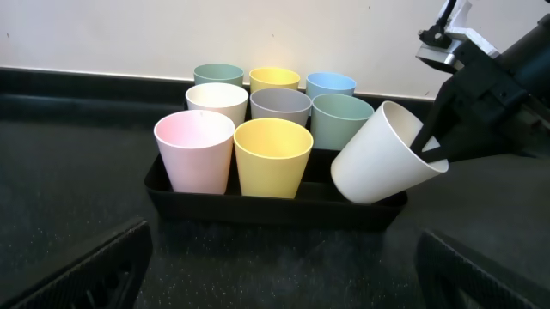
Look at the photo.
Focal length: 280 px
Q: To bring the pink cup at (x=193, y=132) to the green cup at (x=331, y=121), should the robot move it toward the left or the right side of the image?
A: right
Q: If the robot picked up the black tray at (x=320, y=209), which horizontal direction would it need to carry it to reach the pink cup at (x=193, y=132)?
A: left
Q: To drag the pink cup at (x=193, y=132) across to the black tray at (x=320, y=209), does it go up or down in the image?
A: down
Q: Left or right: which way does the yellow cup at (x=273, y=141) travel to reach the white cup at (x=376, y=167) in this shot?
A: right
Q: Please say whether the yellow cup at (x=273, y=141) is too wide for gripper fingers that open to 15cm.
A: no
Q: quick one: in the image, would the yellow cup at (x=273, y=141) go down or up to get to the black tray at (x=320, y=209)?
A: down
